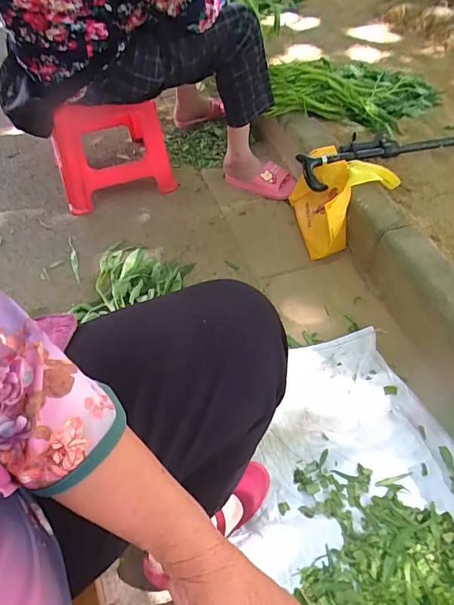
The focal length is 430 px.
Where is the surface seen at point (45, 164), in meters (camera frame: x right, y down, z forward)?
(-0.558, -0.423, 1.334)

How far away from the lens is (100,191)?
3.886 ft

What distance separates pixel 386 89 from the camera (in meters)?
1.240

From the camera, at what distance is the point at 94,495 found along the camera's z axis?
26.8 centimetres

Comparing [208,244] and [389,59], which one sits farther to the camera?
[389,59]

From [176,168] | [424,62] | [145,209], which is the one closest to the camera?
[145,209]

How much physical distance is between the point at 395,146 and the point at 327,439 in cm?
76.0

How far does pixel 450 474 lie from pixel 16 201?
126.3 cm

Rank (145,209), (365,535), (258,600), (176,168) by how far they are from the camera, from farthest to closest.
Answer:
(176,168) > (145,209) > (365,535) > (258,600)

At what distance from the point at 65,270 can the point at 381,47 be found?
4.386ft

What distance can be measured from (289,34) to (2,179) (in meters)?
1.188

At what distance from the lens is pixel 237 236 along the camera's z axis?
1.135 meters

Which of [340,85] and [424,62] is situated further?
[424,62]

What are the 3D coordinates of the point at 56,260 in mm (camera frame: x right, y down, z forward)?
(-417, -103, 1065)

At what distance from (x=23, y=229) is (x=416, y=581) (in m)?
1.137

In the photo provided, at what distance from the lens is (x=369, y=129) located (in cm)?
121.6

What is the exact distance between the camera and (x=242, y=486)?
67.8cm

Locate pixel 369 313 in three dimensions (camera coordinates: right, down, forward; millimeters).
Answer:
(314, 24, 959)

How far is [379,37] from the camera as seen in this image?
5.254ft

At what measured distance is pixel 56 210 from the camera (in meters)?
1.202

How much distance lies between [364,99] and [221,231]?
550 mm

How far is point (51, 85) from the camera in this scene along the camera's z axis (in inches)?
37.12

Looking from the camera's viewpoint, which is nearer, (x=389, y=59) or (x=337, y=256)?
(x=337, y=256)
